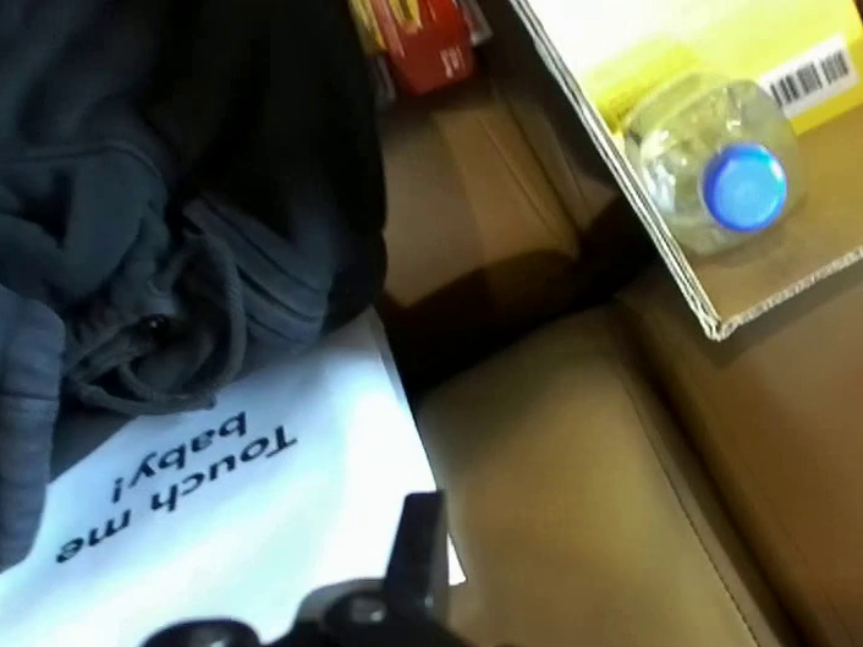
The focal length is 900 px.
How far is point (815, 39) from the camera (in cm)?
48.3
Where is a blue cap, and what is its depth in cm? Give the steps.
Location: (745, 175)
Endpoints: (745, 143), (745, 231)
Apparent size = 231 - 143 = 88 px
True size ≈ 3.8 cm
Distance = focal length × true size / apparent size = 900 × 3.8 / 88 = 38.9 cm
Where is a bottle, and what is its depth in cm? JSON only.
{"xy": [705, 130], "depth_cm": 41.0}
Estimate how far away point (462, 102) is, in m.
0.574
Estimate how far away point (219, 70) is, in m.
0.399
